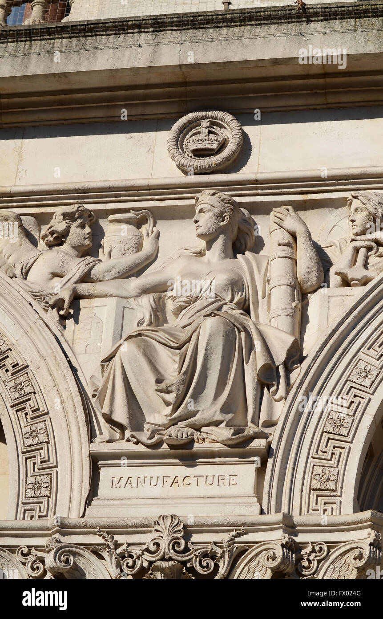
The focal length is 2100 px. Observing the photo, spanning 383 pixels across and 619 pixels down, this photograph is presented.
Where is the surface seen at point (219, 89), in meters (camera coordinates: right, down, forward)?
(0.25, -1.94, 18.56)

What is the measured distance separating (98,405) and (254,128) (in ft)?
12.1

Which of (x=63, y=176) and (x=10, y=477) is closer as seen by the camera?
(x=10, y=477)

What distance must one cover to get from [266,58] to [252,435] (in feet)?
14.3

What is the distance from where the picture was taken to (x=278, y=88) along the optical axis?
1841cm

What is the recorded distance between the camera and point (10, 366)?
16.7 m

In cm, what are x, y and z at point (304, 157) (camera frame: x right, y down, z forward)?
(96, -129, 1792)

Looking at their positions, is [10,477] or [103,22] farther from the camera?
[103,22]

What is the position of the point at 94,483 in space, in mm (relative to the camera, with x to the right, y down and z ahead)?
(-706, 1262, 15250)

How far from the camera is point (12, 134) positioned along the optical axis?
19.3 meters

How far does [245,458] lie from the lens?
14844mm

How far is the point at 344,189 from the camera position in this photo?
17437mm

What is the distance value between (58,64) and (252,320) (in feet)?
12.0

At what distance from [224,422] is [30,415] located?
187 centimetres

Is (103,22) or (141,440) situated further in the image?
(103,22)

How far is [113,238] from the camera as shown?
18.0 meters

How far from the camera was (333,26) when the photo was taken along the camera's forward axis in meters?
18.2

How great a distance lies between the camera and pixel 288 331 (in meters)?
16.1

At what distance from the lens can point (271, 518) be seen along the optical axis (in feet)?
46.1

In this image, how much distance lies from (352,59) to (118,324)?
124 inches

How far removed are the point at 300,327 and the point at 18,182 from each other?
3.60 metres
